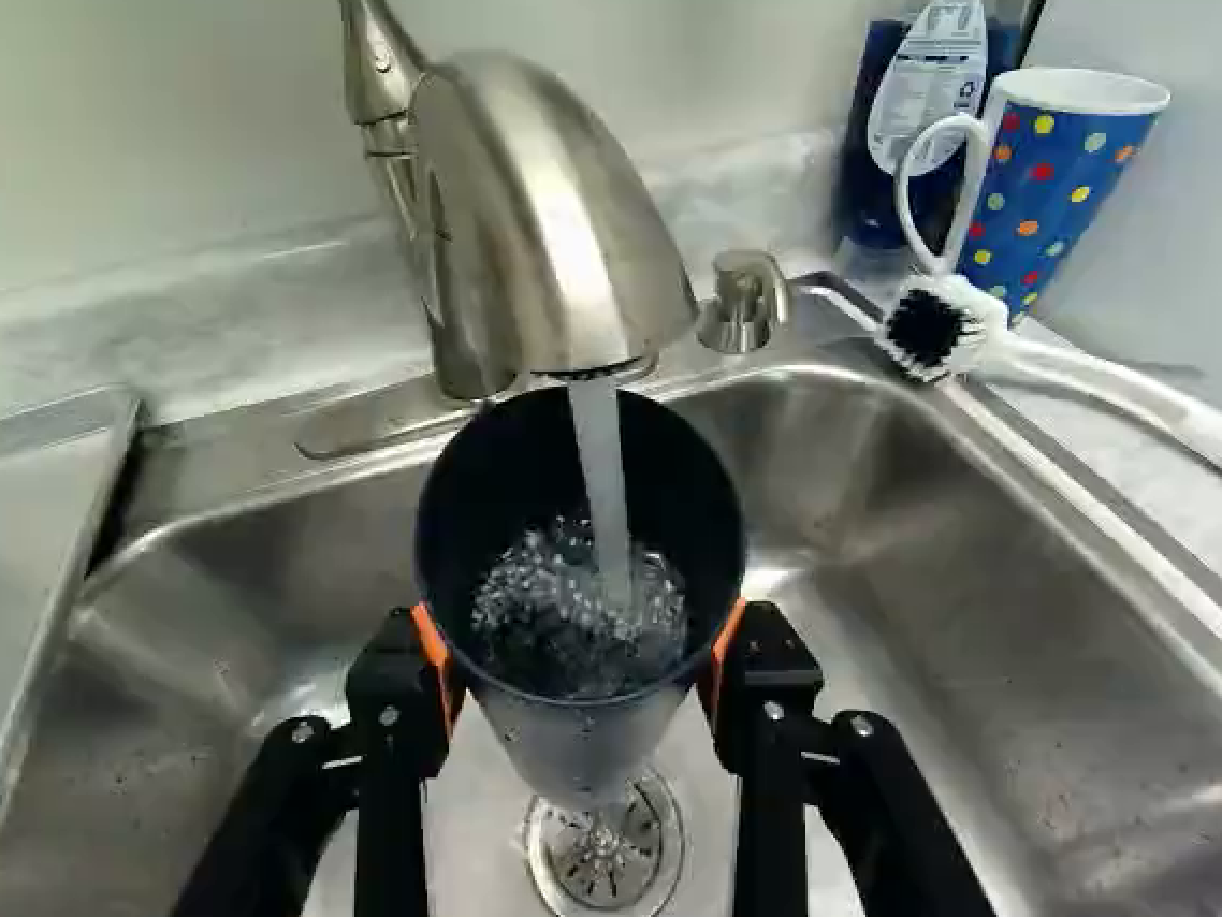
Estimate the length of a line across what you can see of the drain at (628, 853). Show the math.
Real span ≈ 11.0 cm
Endpoints: (533, 876), (684, 841)
Span in the image = √((684 − 533)² + (876 − 841)²) = 155 px
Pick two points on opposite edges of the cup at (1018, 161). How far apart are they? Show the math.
Real span ≈ 10.1 cm
Endpoints: (954, 116), (1094, 213)
Span in the image = √((1094 − 954)² + (213 − 116)²) = 170 px
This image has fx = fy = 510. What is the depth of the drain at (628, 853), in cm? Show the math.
Depth = focal length × real span ÷ span in the image = 510 × 11.0 ÷ 155 = 36.2 cm
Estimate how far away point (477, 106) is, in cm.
11.7
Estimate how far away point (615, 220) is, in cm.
10.6
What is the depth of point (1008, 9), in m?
0.325
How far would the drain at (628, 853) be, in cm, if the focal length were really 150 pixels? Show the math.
Depth = focal length × real span ÷ span in the image = 150 × 11.0 ÷ 155 = 10.6 cm
